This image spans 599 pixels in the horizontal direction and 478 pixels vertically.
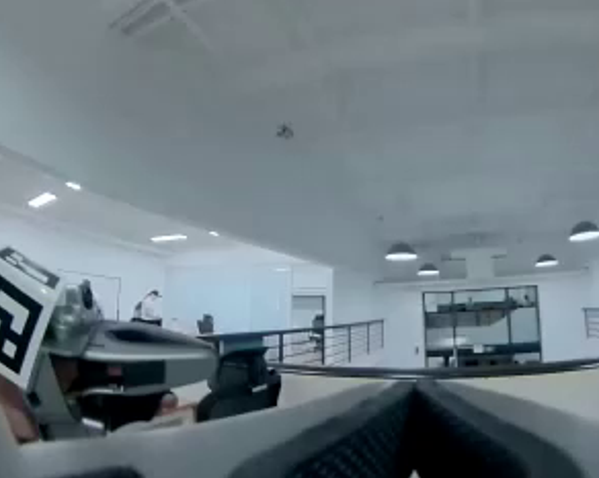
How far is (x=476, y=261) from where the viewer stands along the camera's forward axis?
6.412 meters

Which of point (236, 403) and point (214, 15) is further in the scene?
point (214, 15)

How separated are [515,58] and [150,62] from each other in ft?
11.526

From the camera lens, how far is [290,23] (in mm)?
2452

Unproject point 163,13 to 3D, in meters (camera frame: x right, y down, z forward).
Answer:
(-1.229, -1.739, 2.255)

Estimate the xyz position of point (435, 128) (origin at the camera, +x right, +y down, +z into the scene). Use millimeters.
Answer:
(1596, -1381, 3384)

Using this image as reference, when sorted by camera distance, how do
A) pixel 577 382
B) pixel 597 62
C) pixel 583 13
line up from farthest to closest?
pixel 597 62 → pixel 583 13 → pixel 577 382

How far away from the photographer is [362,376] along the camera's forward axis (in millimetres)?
1412

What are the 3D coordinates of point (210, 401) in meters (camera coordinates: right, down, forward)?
(-0.346, 0.570, 1.109)

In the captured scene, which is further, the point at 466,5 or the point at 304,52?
the point at 304,52

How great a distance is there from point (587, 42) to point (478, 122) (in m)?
1.558

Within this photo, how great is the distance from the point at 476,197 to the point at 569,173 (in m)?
1.685

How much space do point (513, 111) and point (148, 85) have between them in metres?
3.880

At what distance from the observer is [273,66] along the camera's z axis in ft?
9.733

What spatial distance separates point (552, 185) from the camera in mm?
3921

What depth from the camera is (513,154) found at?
137.21 inches

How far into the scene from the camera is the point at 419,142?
3716 mm

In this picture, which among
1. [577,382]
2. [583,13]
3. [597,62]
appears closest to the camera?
[577,382]

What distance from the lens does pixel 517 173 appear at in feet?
12.664

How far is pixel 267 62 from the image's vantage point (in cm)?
292.2

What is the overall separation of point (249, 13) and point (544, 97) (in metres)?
3.135

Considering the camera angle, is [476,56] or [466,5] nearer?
[466,5]

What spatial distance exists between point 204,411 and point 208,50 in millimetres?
2939
